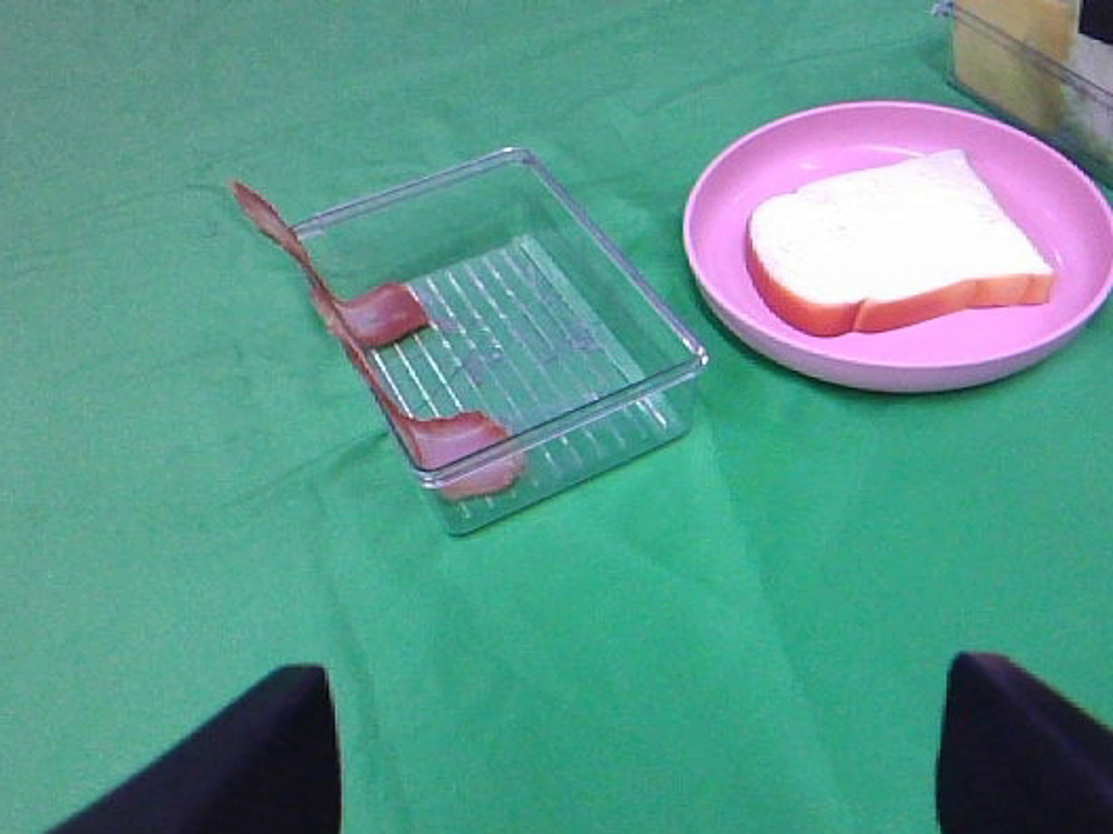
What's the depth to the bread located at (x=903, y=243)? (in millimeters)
approximately 515 mm
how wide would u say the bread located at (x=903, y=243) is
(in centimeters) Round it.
approximately 13 cm
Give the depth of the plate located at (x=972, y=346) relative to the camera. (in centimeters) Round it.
approximately 50 cm
